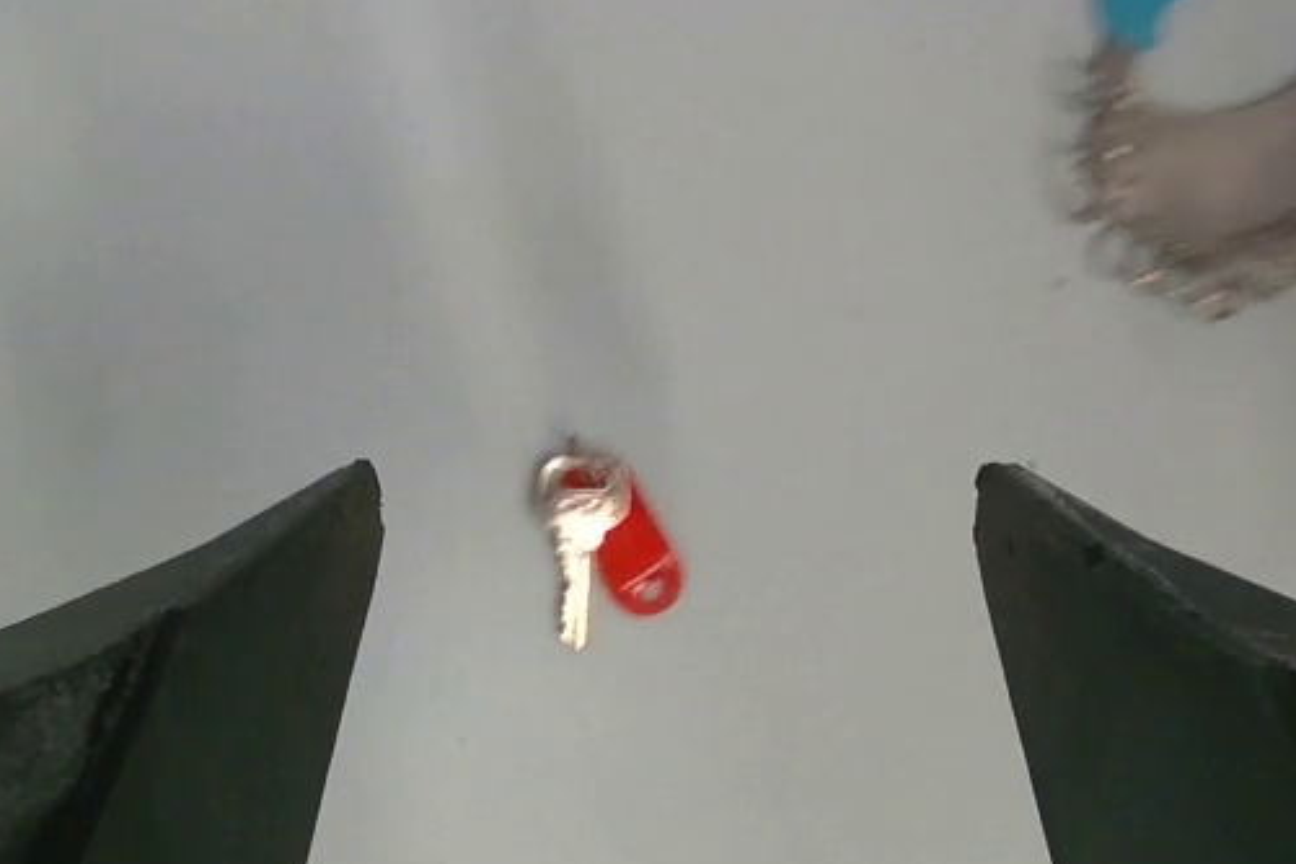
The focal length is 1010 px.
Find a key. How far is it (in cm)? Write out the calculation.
Pixel: (583, 487)
Edge pixels: (583, 451), (583, 648)
Size in the image = 648 - 451 = 197 px
Physical size ≈ 5.4 cm
Depth = focal length × physical size / size in the image = 1010 × 5.4 / 197 = 27.7 cm
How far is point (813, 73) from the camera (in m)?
0.298
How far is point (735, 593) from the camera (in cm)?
29.2
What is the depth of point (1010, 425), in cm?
31.9
